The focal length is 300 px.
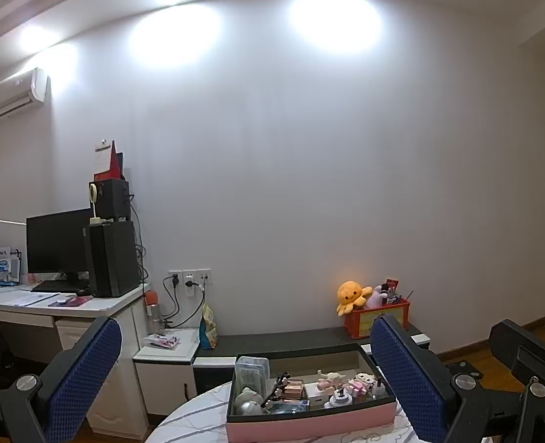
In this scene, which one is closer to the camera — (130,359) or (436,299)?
(130,359)

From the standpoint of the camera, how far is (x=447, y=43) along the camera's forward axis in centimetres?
164.8

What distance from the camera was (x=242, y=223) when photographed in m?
1.588

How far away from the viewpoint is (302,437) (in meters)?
0.382

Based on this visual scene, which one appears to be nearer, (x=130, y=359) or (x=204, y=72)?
(x=130, y=359)

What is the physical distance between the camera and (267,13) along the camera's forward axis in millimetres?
1605

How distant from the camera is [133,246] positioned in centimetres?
146.1

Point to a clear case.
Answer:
(251, 374)

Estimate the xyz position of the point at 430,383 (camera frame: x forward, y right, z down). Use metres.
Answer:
(0.072, 0.048, 0.047)

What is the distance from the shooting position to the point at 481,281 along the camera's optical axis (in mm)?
1643

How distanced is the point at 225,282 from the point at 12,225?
160.7cm

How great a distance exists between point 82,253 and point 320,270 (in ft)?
4.269

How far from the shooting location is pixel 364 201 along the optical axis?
1612 mm

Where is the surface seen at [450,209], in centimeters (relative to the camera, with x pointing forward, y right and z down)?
(163.3, 110.5, -7.8)

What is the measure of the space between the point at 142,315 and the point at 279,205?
3.015 ft

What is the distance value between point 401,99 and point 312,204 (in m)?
0.877

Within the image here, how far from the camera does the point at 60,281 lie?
146.5cm
